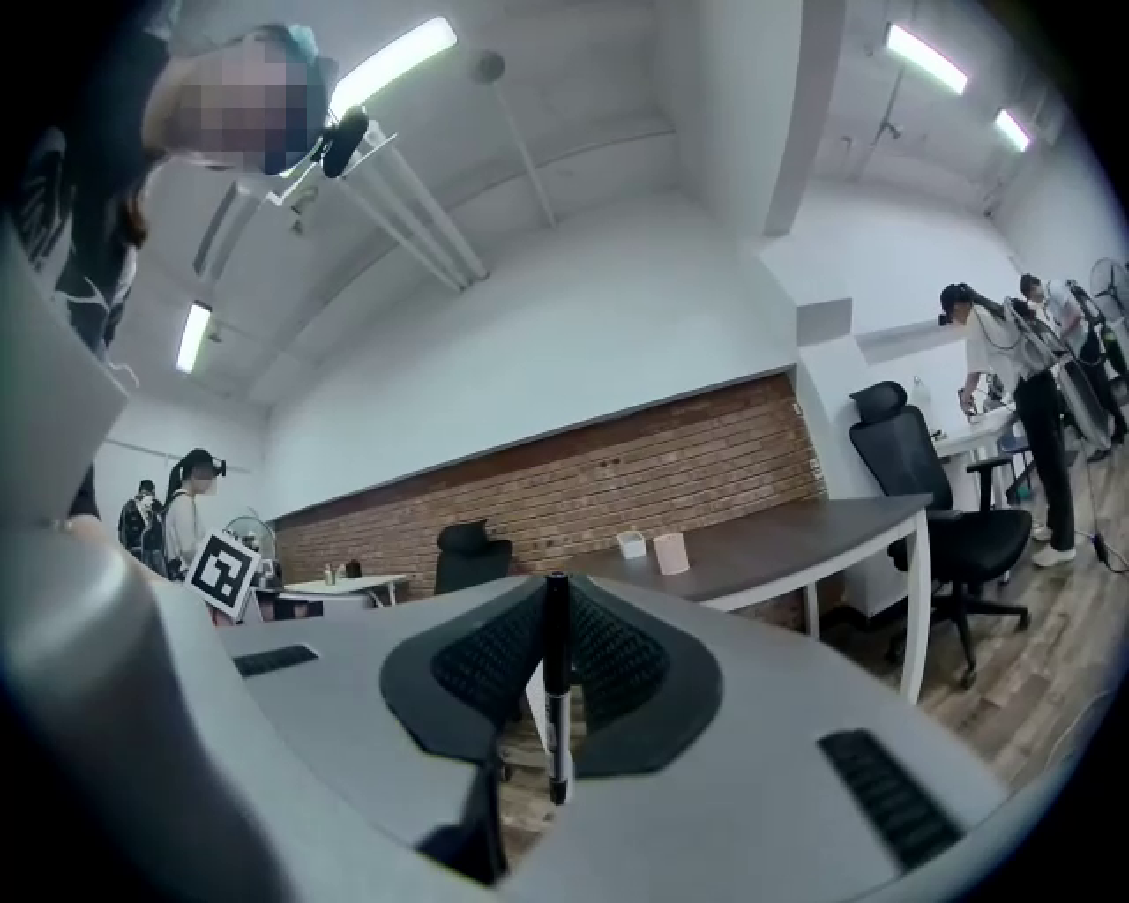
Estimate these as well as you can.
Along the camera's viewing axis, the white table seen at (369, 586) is 1301 mm out.
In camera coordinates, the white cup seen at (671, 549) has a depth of 691 mm.
